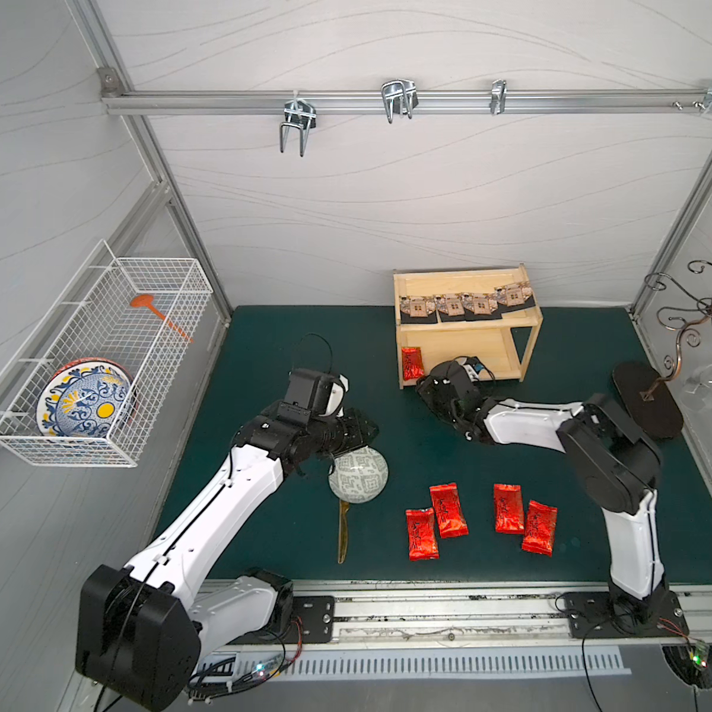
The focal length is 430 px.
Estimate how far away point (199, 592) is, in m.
0.448
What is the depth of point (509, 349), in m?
1.130
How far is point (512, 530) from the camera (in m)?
0.839
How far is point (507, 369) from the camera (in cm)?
108.5
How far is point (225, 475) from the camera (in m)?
0.507
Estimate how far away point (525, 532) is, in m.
0.826
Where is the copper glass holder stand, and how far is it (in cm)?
(649, 396), 102.5 cm
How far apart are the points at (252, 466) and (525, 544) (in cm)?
55.1
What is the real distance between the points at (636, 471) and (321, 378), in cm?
44.0
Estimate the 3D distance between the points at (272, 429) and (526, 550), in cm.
53.8
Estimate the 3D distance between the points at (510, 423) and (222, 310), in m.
0.918
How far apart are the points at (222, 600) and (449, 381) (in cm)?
45.6
